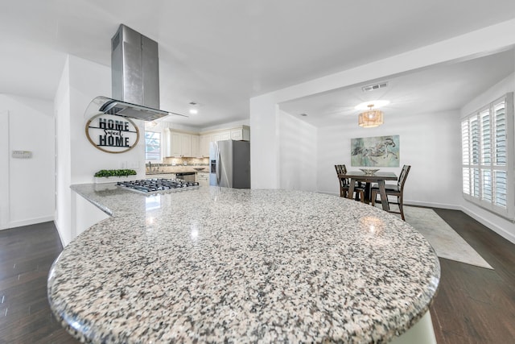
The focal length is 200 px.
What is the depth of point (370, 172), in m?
3.86
